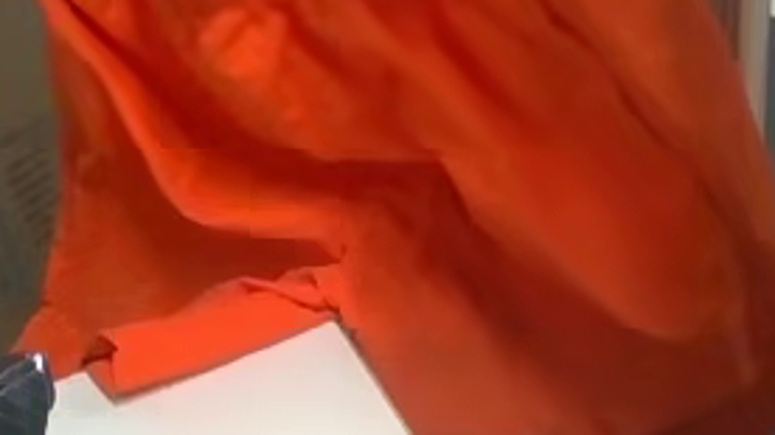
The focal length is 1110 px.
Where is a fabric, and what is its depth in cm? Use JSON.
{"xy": [411, 94], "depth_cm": 44.6}
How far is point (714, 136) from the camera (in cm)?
42.2
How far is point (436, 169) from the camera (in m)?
0.46
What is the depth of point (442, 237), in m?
0.47
